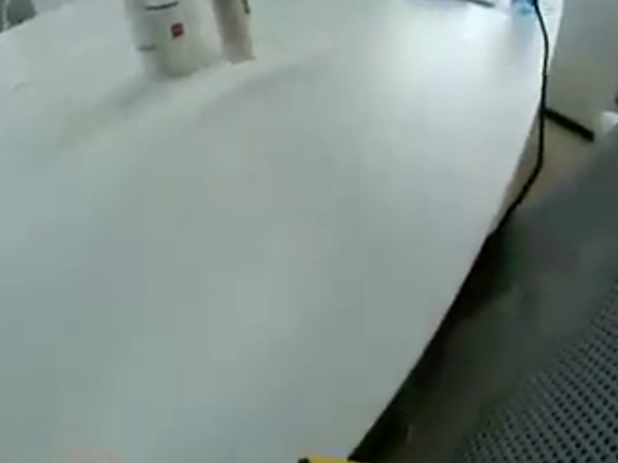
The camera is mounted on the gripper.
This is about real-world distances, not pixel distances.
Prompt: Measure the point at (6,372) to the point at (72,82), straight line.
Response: 38.9 cm

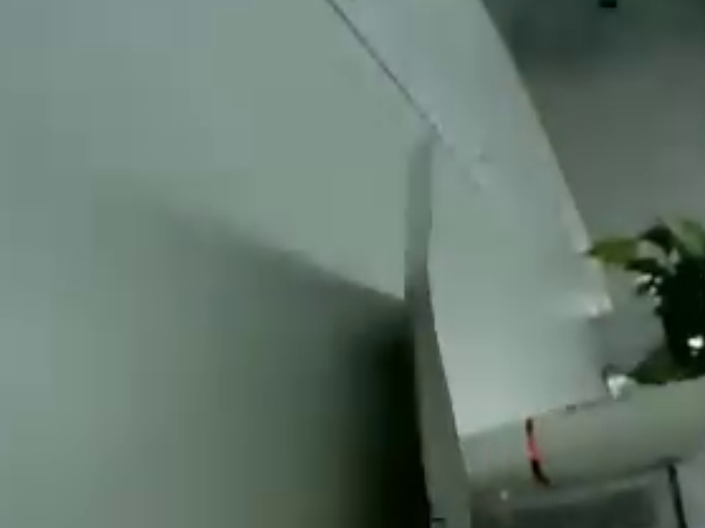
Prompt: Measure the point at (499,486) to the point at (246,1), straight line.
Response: 19.4 cm

